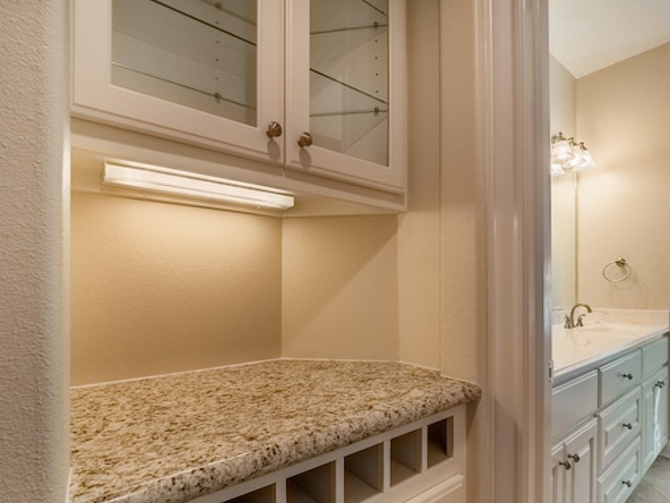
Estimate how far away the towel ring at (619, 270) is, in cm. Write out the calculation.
Edges: (601, 271), (631, 271)
Physical size: about 19.7 cm
Size in pixels = 631 - 601 = 30 px
Focal length: about 370 px
Depth = focal length * physical size / size in pixels = 370 * 19.7 / 30 = 243.0 cm
